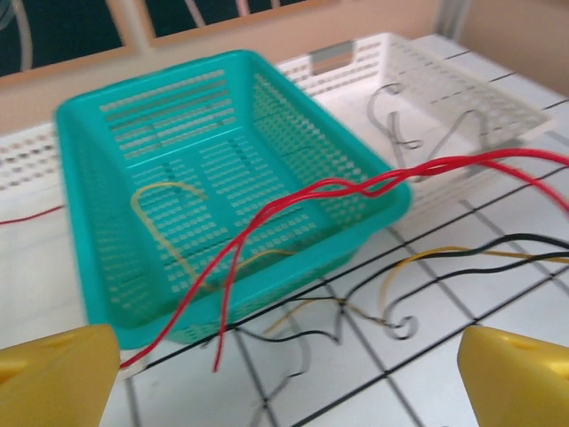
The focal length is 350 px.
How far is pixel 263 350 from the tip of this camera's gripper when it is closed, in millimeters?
237

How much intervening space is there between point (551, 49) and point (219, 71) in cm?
55.3

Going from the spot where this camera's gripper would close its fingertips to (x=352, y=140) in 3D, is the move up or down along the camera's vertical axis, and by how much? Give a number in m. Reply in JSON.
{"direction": "up", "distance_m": 0.105}

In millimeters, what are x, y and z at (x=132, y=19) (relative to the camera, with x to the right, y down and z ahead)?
(-208, -271, 481)

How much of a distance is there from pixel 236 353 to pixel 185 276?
10.0 centimetres

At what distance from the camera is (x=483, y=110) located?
0.461 metres

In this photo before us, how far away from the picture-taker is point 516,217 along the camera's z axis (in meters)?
0.395

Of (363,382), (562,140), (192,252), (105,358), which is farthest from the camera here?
(562,140)

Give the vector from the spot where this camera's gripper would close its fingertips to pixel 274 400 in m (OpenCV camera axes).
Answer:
(-0.008, 0.117, 0.192)

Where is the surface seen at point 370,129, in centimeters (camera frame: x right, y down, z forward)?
(12.8, -12.6, 51.4)

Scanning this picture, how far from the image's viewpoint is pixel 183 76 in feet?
1.512

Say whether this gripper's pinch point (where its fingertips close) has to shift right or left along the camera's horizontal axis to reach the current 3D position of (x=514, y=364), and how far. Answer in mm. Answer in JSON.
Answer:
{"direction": "right", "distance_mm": 48}

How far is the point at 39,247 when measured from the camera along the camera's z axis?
0.404 meters

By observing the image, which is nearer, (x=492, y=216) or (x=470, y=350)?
(x=470, y=350)

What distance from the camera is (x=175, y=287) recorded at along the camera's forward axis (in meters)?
0.355

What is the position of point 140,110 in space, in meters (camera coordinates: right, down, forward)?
(-0.184, -0.136, 0.455)

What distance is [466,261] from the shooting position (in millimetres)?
361

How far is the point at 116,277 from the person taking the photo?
0.280 m

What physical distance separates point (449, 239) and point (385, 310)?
11.6cm

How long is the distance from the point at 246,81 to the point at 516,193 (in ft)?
1.230

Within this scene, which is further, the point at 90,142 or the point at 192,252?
the point at 90,142

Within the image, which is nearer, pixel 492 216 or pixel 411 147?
pixel 492 216

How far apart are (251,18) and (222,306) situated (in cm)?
49.3

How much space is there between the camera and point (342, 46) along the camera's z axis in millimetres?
523

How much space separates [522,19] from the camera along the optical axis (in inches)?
23.98

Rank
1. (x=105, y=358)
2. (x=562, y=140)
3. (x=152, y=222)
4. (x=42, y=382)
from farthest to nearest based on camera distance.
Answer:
(x=562, y=140), (x=152, y=222), (x=105, y=358), (x=42, y=382)

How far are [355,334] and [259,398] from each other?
0.100 meters
